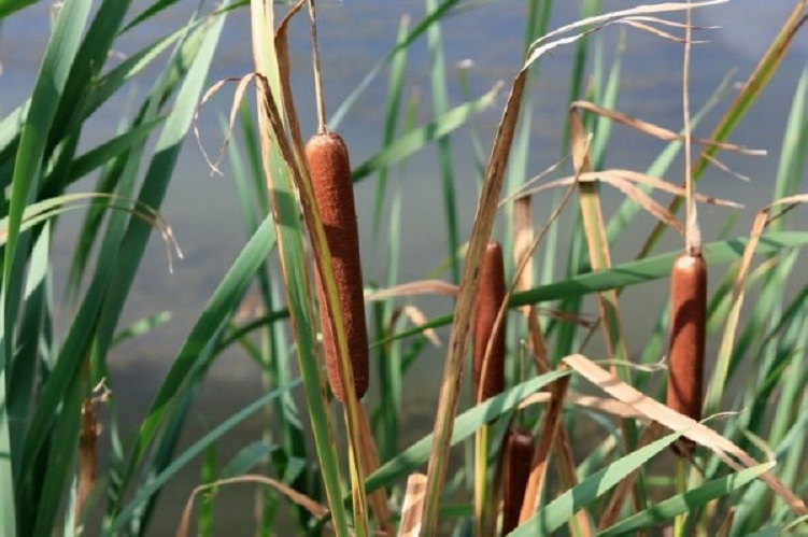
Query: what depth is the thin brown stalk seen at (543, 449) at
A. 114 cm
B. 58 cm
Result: A
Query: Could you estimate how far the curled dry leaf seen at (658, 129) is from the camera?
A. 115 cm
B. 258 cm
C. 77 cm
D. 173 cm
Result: A
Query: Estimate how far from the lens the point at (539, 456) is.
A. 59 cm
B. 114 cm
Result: B
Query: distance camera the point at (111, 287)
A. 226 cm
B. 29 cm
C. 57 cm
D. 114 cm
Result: D
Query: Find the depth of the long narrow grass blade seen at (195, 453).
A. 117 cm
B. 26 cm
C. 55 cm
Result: A
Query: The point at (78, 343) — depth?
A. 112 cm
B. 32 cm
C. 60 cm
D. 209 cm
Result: A
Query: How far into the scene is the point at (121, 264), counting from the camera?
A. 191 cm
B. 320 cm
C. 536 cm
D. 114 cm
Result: D
